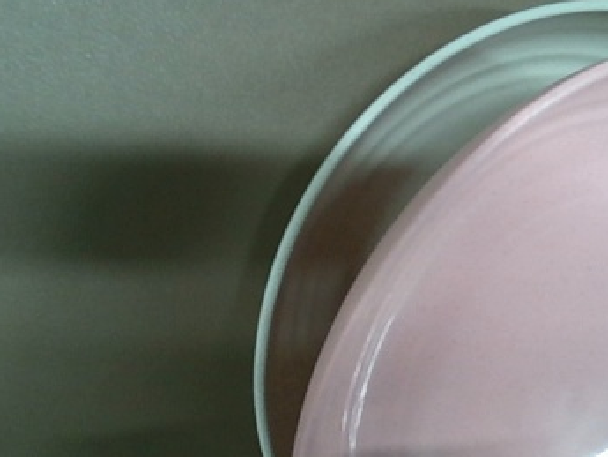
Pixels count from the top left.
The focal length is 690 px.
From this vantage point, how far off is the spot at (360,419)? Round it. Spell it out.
Fifteen centimetres
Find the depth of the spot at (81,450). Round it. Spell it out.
Nineteen centimetres
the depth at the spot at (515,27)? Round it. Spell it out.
Nineteen centimetres
